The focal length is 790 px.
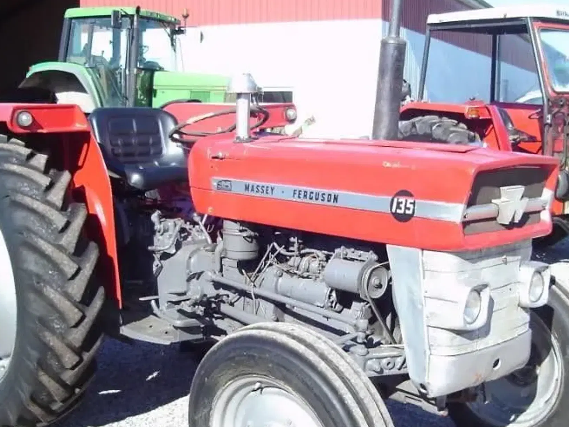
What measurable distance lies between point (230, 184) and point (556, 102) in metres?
4.34

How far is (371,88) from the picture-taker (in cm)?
1172

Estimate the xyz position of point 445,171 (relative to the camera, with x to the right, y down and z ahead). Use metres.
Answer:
(0.45, -0.12, 2.21)

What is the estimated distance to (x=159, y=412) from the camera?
3412mm

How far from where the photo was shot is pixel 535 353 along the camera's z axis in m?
2.91

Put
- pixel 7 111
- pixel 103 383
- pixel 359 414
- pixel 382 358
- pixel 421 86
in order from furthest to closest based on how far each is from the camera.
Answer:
pixel 421 86 > pixel 103 383 > pixel 7 111 > pixel 382 358 > pixel 359 414

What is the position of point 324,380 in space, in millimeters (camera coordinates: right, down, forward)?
(108, 446, 2091)

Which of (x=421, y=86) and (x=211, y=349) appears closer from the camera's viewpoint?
(x=211, y=349)

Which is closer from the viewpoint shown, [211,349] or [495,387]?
[211,349]

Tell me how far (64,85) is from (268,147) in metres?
8.09

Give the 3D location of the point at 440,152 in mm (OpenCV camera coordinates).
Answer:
(478, -185, 2408)

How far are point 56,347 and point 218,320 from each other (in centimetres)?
60

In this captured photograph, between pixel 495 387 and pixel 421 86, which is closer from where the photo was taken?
pixel 495 387

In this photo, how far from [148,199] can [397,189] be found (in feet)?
5.05

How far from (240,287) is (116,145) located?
1.03 m

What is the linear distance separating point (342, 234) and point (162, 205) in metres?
1.26

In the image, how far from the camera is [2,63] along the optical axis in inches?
870

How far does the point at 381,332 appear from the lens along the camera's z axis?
8.45ft

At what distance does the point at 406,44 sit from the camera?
3.04 m

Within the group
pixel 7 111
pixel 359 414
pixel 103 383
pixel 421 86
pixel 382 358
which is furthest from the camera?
pixel 421 86

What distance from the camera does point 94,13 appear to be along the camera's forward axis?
10.0 m

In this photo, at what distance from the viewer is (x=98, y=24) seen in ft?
33.0

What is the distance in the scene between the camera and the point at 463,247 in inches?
86.8
